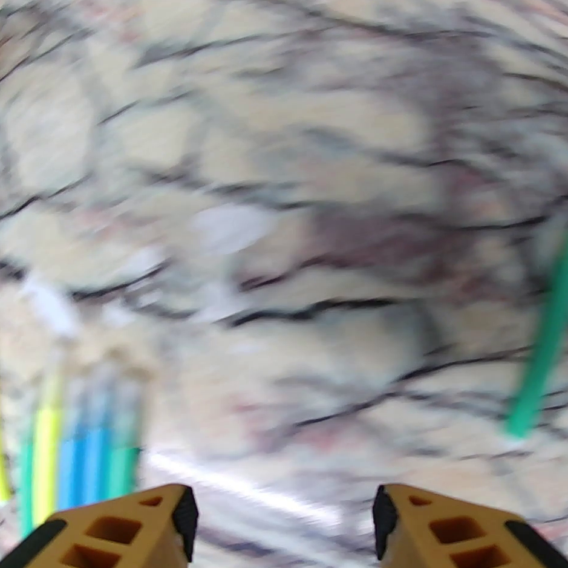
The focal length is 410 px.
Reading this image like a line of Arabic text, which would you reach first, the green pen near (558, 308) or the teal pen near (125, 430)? The green pen.
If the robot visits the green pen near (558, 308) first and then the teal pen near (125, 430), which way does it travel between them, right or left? Left.
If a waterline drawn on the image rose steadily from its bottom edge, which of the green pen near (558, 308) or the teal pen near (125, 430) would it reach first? The teal pen.
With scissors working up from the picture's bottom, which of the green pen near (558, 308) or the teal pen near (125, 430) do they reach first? The teal pen.
